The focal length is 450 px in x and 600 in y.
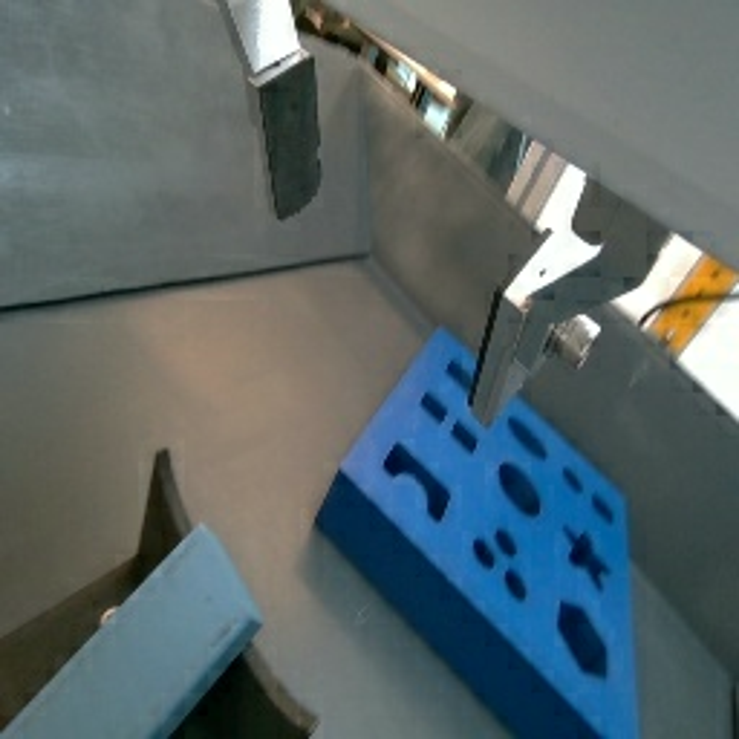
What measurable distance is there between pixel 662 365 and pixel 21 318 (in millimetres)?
582

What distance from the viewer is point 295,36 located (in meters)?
0.142

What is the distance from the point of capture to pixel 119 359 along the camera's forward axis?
0.340 metres

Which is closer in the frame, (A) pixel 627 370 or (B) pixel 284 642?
(B) pixel 284 642

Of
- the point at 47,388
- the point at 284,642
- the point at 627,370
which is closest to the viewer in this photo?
the point at 284,642

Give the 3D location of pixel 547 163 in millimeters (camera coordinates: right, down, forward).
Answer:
(296, -247, 713)

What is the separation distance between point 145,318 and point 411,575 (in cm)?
26.5

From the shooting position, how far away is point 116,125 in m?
0.375

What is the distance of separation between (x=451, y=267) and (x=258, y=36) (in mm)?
465

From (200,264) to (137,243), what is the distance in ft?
0.200

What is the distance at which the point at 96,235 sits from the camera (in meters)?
0.362

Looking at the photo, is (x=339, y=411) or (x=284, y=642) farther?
(x=339, y=411)

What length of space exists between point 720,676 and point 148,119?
669 mm

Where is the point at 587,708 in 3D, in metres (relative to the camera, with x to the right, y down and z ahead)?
(0.141, 0.159, 0.278)

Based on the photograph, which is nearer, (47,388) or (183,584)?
(183,584)

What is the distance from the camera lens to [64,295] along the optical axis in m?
0.343

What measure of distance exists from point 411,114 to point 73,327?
44.9 centimetres

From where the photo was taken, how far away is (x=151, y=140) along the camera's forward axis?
398mm

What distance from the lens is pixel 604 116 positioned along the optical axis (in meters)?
0.064

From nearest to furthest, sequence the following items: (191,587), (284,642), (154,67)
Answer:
(191,587) < (284,642) < (154,67)

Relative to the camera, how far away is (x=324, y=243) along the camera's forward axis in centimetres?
56.5

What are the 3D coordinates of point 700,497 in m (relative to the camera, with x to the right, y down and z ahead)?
(0.346, 0.098, 0.455)

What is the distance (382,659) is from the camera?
0.294 m
